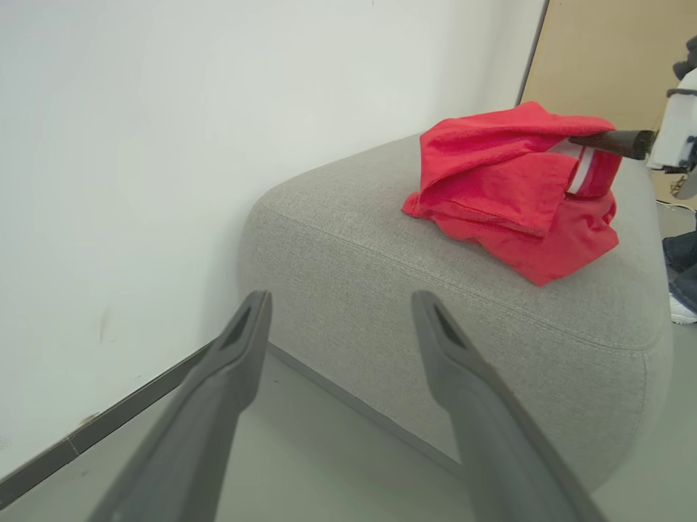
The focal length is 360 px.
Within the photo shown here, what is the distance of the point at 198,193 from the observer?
1.690 feet

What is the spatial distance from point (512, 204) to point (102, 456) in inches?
25.34

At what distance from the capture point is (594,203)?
0.357m

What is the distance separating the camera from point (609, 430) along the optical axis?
31.9 centimetres

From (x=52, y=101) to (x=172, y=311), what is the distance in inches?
13.00

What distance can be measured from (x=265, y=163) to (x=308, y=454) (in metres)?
0.464

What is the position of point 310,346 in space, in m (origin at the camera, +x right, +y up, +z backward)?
(-0.053, -0.122, -0.508)

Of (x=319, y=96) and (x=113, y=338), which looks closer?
(x=113, y=338)

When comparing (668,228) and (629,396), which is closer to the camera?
(629,396)

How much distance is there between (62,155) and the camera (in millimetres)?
366

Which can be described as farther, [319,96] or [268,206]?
[319,96]

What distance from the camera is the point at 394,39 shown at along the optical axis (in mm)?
718

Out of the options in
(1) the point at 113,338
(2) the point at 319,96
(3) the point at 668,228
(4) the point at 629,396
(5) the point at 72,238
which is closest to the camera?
(4) the point at 629,396

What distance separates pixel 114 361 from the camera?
518mm

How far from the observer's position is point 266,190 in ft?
2.022

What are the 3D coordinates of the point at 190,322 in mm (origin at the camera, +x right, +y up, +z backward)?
(-266, -105, -608)

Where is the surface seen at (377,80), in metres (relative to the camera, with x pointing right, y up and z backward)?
(0.060, 0.375, -0.732)

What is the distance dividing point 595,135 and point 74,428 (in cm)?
74.1

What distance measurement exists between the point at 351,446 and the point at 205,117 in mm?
530

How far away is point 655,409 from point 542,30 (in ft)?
5.070

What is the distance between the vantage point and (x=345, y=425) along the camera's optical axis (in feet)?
1.961

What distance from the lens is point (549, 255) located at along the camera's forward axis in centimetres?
33.3

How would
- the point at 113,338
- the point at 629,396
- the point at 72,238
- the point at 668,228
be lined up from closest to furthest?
the point at 629,396
the point at 72,238
the point at 113,338
the point at 668,228
